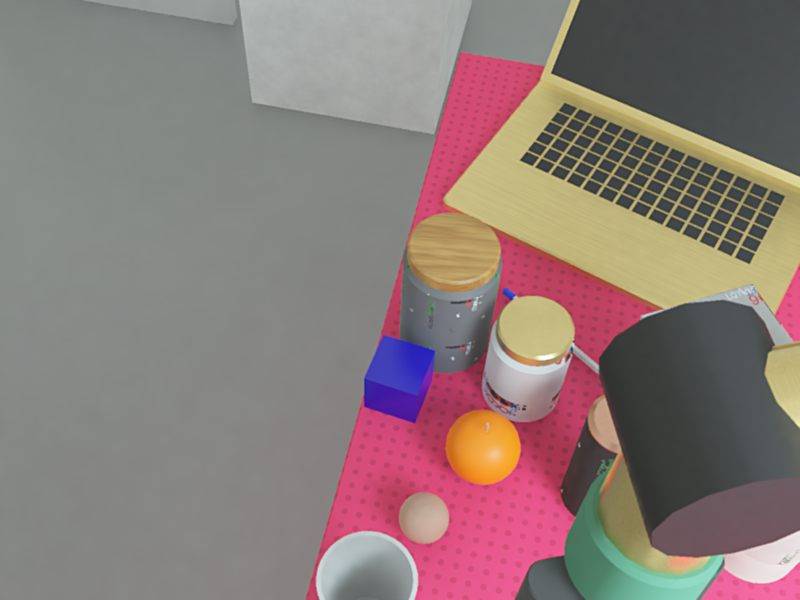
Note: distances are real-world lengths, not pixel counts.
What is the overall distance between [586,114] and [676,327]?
28.47 inches

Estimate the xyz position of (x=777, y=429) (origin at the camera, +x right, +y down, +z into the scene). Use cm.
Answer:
(14.7, 5.1, 37.2)

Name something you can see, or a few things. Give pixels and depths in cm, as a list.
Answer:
- laptop [656, 150]: 105.3 cm
- jar [450, 289]: 78.3 cm

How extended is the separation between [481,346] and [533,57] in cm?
146.6

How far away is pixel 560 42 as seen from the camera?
3.611 feet

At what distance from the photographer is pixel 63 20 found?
222.0 cm

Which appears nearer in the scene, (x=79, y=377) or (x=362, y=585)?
(x=362, y=585)

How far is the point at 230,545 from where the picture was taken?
4.840ft

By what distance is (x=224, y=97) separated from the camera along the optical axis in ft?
6.821

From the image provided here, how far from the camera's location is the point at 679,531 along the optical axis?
0.389 metres

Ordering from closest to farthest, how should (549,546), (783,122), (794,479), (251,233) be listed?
(794,479)
(549,546)
(783,122)
(251,233)

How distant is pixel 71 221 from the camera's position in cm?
185.7

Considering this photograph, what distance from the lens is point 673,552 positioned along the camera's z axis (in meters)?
0.409

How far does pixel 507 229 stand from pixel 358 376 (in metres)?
0.738

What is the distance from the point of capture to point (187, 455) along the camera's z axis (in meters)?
1.565

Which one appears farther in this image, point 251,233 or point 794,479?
point 251,233

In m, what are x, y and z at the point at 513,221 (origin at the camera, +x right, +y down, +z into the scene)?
(0.118, -0.081, 0.986)

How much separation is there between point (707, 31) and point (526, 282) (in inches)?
13.80
